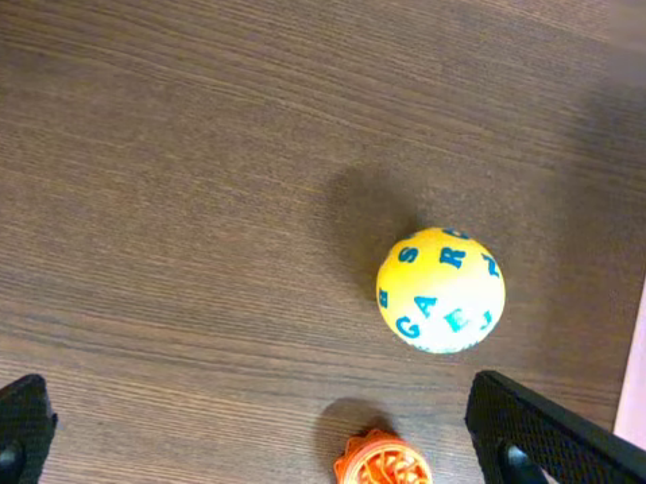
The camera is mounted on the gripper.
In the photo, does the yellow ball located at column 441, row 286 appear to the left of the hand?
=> no
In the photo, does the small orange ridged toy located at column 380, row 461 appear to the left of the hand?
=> no
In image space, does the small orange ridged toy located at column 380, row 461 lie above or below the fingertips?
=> The small orange ridged toy located at column 380, row 461 appears below the fingertips in the frame.
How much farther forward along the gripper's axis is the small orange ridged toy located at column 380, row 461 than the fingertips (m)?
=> Along where the gripper points, the separation between its tips and the small orange ridged toy located at column 380, row 461 is 0.09 m.
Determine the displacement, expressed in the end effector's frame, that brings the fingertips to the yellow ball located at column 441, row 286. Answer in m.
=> The TCP reaches the yellow ball located at column 441, row 286 after a tool-frame translation of 0.09 m right, 0.04 m down and 0.11 m forward.
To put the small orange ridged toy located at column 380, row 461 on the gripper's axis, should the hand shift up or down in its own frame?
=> In the gripper's frame, the vertical direction toward the small orange ridged toy located at column 380, row 461 is down.
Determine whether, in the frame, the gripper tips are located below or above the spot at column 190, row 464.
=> The gripper tips appear above the spot at column 190, row 464 in the frame.
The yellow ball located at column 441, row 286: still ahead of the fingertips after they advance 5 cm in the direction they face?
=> yes
